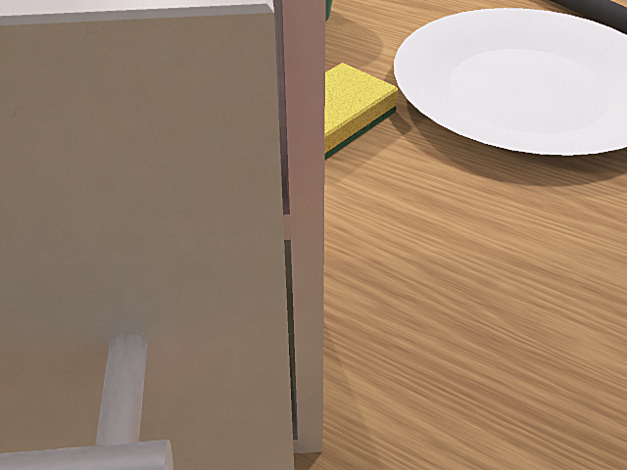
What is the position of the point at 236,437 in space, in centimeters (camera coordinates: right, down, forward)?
(-1.9, 5.0, 18.6)

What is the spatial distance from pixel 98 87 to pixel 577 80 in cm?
67.0

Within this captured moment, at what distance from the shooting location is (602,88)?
0.70m

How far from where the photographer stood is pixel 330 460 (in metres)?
0.42

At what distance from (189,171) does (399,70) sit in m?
0.59

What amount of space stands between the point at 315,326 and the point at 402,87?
371mm

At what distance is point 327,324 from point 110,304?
35.5 cm

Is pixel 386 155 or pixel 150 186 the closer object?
pixel 150 186

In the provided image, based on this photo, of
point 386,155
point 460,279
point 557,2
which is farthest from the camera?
point 557,2

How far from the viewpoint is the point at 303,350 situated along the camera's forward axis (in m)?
0.36

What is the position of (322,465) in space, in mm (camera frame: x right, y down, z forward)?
(5, 130, 422)

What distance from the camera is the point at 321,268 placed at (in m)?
0.33

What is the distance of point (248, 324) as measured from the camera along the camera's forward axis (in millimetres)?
157

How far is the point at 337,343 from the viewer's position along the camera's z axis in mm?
486

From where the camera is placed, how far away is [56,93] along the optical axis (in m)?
0.12

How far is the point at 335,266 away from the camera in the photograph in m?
0.54

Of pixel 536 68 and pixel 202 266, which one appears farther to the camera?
pixel 536 68
